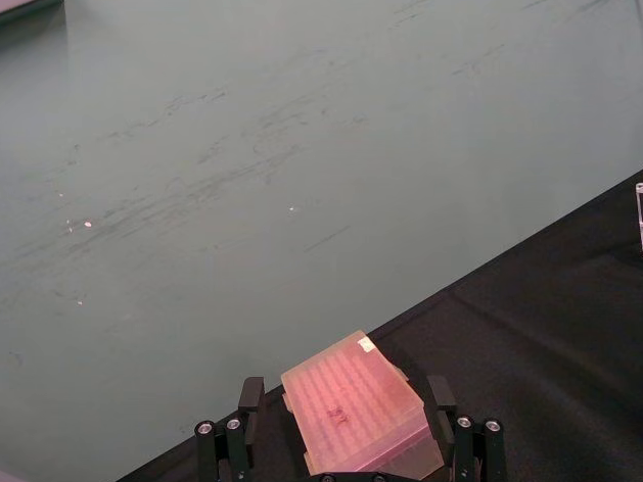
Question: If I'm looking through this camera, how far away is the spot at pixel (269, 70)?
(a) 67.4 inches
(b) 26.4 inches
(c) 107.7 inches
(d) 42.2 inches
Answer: b

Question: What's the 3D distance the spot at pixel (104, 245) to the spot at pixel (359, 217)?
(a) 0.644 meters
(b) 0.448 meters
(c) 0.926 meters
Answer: b

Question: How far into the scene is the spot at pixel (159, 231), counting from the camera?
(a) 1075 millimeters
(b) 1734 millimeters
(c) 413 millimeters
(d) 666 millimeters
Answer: d

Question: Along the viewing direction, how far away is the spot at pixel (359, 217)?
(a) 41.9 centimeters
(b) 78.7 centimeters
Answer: b

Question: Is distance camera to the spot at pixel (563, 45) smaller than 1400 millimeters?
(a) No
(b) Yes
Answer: b

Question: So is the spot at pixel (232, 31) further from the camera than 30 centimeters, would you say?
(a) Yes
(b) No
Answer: a

